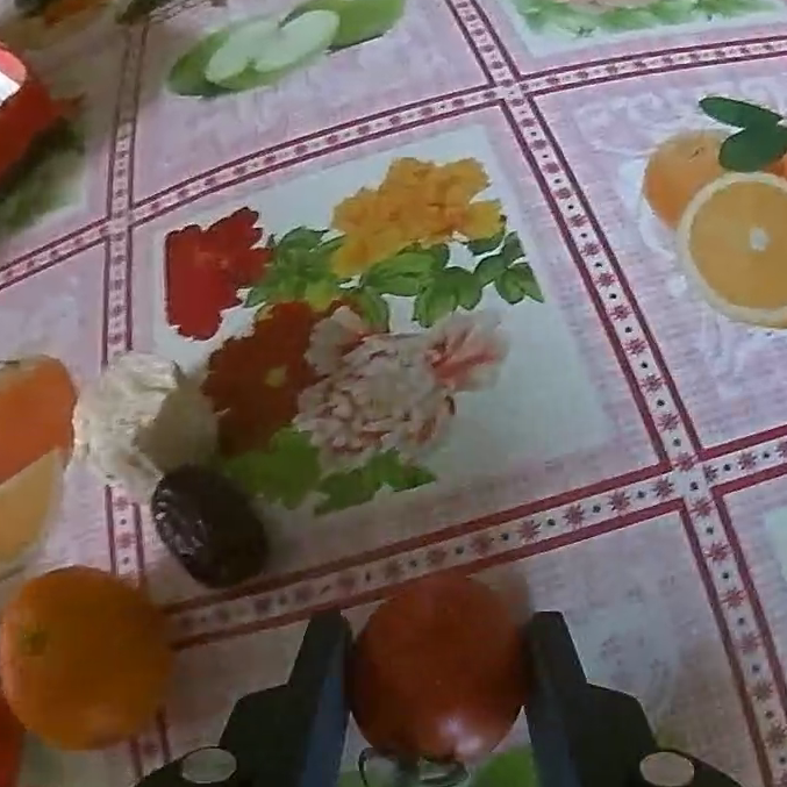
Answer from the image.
- the dark fruit seen at x=210, y=526 - width: 0.7 inches.
